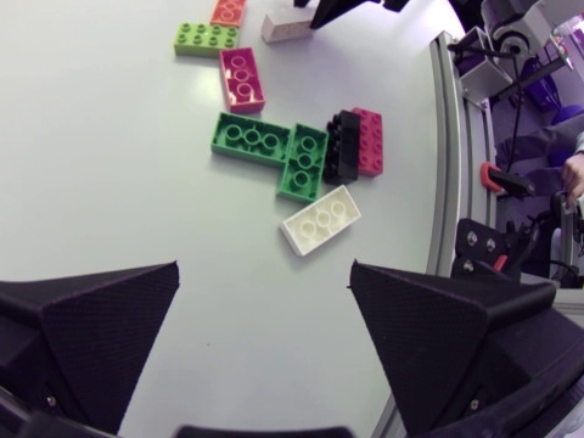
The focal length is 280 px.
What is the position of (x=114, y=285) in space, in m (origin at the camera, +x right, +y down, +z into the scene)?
(-0.046, 0.019, 0.061)

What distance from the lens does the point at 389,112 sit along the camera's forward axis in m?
0.283

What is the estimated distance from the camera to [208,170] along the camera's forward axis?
229 millimetres

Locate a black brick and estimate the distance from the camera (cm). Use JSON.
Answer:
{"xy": [342, 146], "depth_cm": 22.8}

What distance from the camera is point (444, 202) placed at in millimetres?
274

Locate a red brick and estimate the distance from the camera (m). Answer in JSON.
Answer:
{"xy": [369, 140], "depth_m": 0.249}

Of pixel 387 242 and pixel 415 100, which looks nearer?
pixel 387 242

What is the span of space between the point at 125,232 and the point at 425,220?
0.299 m

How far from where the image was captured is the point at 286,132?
0.229 metres

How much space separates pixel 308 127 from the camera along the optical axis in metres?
0.231

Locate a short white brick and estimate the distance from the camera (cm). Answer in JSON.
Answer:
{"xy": [320, 219], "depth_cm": 23.0}

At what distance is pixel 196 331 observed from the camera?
0.215 m

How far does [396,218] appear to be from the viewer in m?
0.272

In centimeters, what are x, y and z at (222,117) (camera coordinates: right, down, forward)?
(-5.8, -8.6, 21.8)

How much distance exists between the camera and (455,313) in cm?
5.6

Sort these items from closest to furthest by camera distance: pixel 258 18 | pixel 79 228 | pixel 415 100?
pixel 79 228 < pixel 258 18 < pixel 415 100

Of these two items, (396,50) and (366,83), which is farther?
(396,50)

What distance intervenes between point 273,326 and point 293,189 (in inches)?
4.80

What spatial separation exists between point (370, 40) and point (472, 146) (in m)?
0.182

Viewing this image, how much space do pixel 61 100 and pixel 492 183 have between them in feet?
1.585
